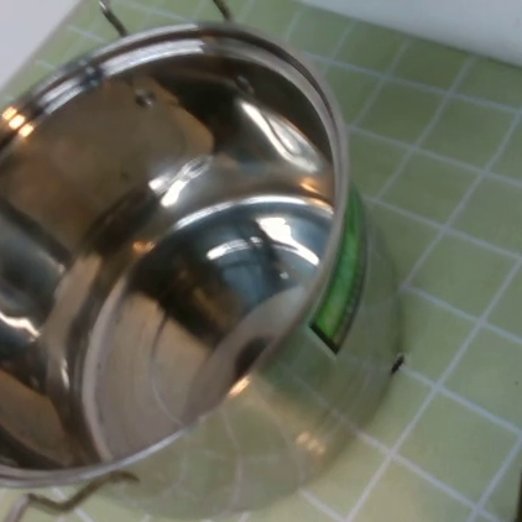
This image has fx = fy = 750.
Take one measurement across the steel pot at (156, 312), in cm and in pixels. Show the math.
Actual span: about 24.1 cm
Edge pixels: (61, 72), (202, 516)
Span in the image = sqrt((202 - 61)^2 + (516 - 72)^2) = 466 px
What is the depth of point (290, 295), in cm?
42.9
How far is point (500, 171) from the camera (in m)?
0.44
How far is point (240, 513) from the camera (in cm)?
39.3
